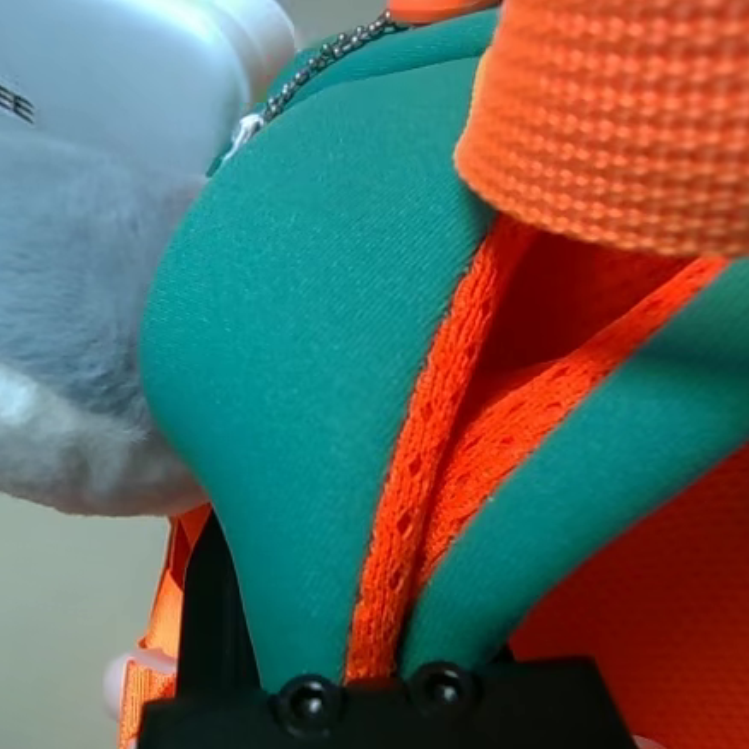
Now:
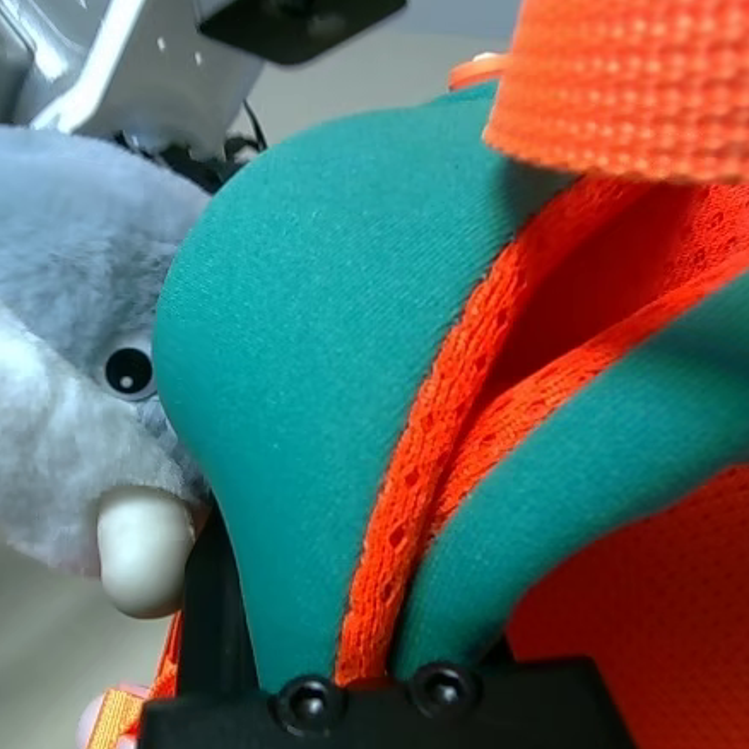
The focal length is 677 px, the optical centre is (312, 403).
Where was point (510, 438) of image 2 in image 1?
moved
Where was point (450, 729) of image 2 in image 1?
on the gripper
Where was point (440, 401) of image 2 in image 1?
moved
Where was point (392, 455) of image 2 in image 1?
moved
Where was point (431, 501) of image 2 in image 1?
moved
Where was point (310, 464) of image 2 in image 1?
moved
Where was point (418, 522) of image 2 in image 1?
moved
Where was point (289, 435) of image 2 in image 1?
moved
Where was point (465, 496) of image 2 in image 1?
moved
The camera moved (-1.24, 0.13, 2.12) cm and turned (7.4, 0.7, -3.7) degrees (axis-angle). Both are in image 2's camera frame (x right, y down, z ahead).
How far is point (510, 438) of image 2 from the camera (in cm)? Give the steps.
In image 1: it moved, so can't triangulate
Depth ≈ 6.5 cm
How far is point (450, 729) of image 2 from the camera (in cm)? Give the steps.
In image 1: it moves with the camera, so can't triangulate
Depth ≈ 6.2 cm
